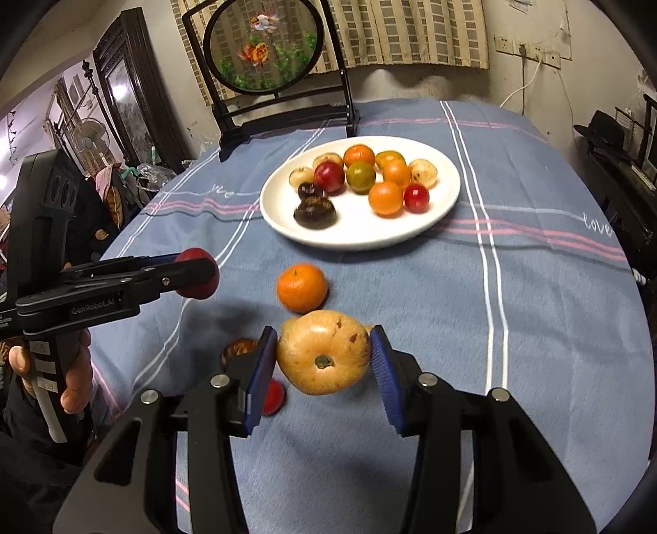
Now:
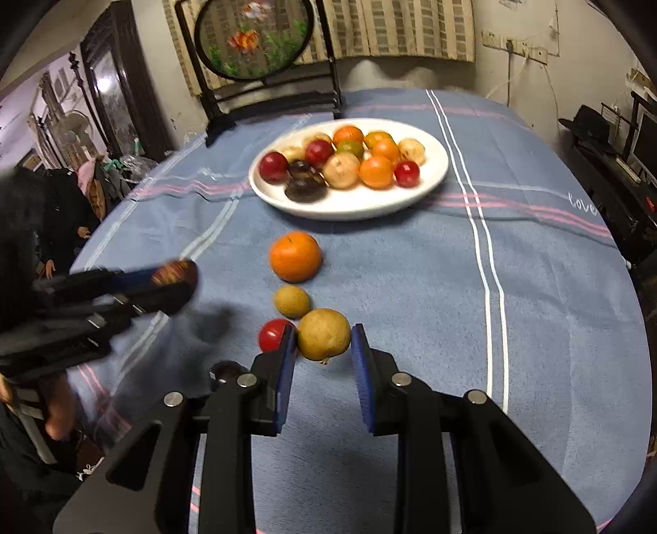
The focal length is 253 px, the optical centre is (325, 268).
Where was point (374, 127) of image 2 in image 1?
[386, 145]
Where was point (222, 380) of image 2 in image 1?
hidden
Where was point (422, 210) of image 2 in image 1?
[431, 238]
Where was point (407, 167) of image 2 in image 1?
[416, 192]
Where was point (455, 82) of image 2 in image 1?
[469, 90]
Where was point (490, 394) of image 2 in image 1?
hidden
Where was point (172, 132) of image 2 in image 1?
[188, 141]
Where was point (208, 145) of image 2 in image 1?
[222, 159]
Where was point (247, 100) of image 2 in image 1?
[261, 113]
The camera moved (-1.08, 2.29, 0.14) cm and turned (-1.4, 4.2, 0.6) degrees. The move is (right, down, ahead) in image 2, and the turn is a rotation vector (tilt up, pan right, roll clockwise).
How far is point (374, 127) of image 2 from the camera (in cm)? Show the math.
Match in image 1: (386, 145)
Lens distortion: too large to triangulate
Depth ≈ 35.7 cm
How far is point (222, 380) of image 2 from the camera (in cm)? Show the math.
Match in image 1: hidden, so can't triangulate
Depth ≈ 15.3 cm
